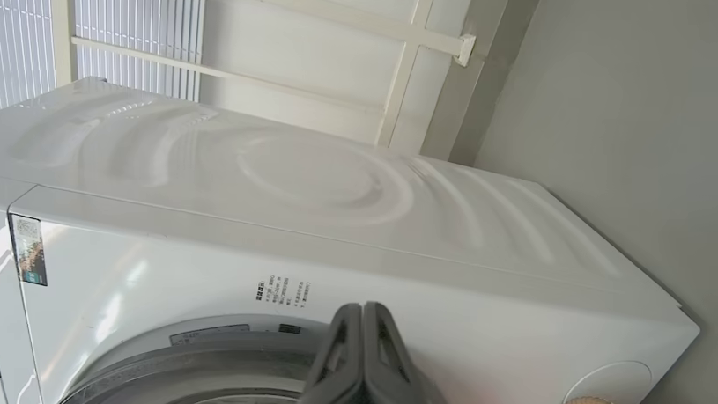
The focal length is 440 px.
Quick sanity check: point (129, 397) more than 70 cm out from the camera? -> no
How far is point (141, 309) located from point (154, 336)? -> 2.9 cm
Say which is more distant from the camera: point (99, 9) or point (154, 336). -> point (99, 9)
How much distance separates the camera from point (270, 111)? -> 123.1 cm
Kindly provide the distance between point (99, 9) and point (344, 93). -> 64.0 cm
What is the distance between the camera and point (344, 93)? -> 124.8 cm
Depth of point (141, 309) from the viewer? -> 39.3 cm
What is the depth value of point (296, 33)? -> 117.2 cm
